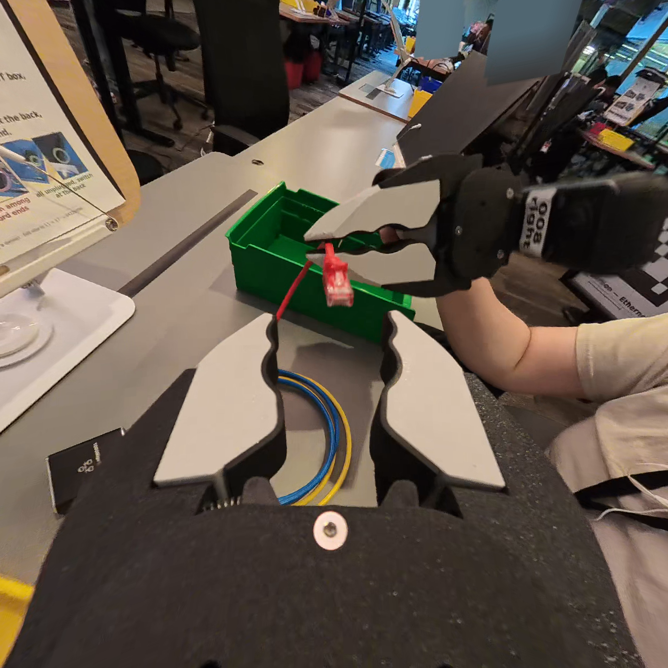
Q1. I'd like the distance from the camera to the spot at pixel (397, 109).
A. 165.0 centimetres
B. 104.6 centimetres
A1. A. 165.0 centimetres

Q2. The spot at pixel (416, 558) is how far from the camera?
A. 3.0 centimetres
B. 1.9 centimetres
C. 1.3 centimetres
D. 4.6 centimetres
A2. D. 4.6 centimetres

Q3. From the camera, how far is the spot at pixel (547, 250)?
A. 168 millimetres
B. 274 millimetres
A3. A. 168 millimetres

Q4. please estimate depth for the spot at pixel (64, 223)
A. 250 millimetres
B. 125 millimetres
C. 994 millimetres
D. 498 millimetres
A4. A. 250 millimetres

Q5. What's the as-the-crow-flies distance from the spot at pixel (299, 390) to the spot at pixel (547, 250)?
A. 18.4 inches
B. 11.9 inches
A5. B. 11.9 inches

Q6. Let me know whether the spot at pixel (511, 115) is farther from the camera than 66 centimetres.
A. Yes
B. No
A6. A. Yes

